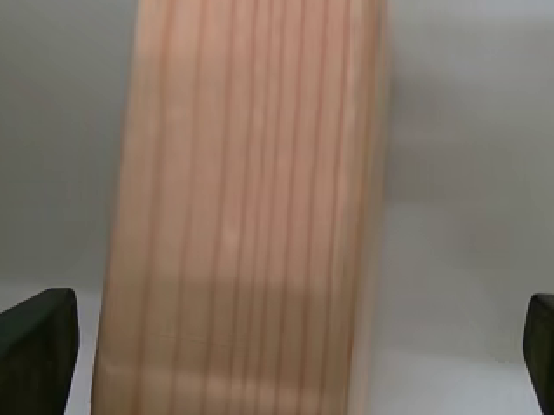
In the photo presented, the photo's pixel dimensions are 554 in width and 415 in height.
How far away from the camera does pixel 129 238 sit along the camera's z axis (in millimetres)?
95

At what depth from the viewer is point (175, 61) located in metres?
0.098

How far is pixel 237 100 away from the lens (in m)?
0.095

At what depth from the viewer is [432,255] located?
148 millimetres

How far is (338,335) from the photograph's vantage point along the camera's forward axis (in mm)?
89

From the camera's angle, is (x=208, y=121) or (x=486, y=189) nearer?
(x=208, y=121)

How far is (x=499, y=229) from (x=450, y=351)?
0.028 m

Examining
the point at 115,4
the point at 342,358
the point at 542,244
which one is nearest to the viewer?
the point at 342,358

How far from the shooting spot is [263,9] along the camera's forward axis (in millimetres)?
97

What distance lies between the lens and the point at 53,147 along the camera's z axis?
0.166 metres

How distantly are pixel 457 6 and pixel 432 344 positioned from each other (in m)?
0.075

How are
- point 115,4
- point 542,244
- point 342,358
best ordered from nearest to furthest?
1. point 342,358
2. point 542,244
3. point 115,4

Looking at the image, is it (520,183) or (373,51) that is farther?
(520,183)

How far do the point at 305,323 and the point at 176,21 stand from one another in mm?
47

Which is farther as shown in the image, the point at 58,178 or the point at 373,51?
the point at 58,178

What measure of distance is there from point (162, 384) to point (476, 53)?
102 millimetres

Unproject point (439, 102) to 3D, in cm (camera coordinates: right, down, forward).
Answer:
(3.6, -2.3, 15.2)

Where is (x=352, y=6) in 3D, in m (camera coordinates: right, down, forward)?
(0.010, -0.028, 0.095)

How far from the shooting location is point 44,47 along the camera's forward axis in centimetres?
17.0

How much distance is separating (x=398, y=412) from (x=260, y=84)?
83 mm

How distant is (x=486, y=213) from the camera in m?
0.147

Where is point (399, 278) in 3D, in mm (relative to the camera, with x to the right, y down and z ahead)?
(26, 15, 148)
